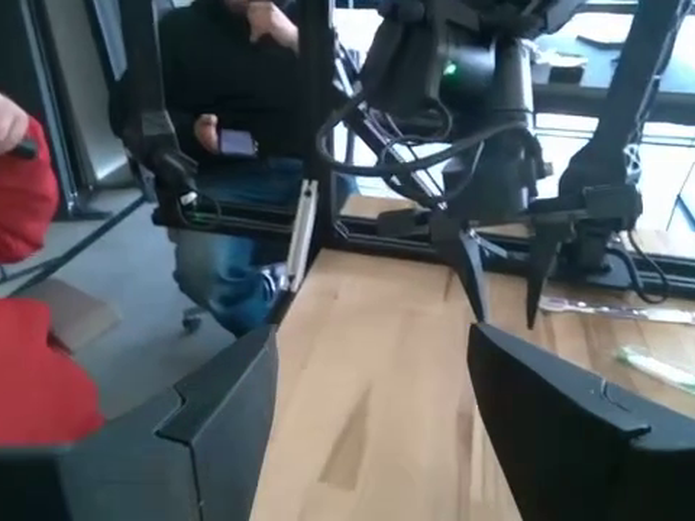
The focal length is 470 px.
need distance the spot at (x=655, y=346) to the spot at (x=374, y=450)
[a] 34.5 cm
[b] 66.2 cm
[a] 34.5 cm
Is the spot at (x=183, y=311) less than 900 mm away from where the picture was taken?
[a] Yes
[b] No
[b] No
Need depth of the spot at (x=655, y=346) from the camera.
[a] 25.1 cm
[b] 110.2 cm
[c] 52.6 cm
[c] 52.6 cm
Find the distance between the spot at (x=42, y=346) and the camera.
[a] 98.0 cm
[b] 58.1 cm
[b] 58.1 cm
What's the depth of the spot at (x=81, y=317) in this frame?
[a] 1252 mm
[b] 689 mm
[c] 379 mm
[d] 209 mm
[b] 689 mm
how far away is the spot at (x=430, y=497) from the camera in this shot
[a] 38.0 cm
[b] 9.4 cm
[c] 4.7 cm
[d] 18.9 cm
[a] 38.0 cm
